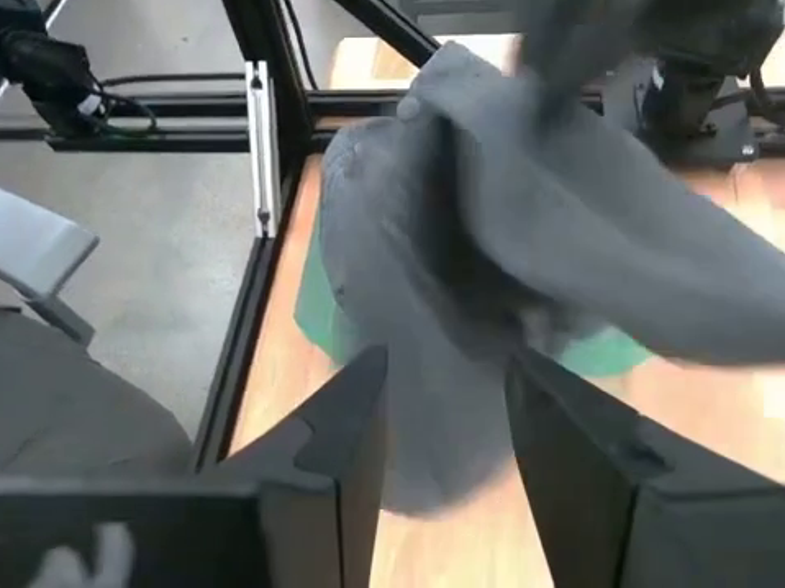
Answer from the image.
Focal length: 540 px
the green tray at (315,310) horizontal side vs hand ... left
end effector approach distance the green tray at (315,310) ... 0.251 m
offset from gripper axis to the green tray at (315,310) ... left by 0.068 m, then down by 0.088 m
